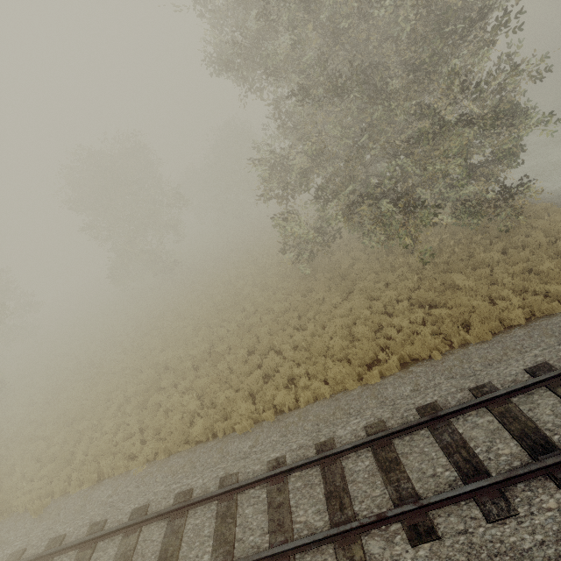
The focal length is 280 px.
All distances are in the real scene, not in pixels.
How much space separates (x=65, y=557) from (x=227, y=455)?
4.83 meters

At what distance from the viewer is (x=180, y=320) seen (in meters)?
20.3

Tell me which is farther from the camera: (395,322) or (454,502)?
(395,322)

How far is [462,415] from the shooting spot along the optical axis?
6.63m

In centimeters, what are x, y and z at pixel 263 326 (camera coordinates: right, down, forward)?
(-91, 244, 1490)

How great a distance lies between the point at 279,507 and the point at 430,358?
20.0 feet

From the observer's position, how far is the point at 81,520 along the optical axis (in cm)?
843

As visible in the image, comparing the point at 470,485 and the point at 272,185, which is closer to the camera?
the point at 470,485

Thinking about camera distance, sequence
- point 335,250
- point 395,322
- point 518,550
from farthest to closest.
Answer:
point 335,250 → point 395,322 → point 518,550

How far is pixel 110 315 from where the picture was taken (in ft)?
99.0

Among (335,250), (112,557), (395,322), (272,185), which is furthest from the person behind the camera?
(335,250)

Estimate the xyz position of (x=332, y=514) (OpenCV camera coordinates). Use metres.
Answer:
(1.10, 4.93, 5.91)

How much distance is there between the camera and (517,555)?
452 cm

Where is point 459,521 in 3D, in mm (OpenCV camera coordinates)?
(3248, 4359, 5082)

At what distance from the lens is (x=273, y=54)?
9.67 m

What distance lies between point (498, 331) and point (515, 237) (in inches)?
233

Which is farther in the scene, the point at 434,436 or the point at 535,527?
the point at 434,436

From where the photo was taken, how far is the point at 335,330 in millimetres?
12164

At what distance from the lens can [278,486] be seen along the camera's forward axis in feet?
22.5

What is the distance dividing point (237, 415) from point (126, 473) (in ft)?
13.8

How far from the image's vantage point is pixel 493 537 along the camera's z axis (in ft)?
15.6

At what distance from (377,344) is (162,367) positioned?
1155 centimetres
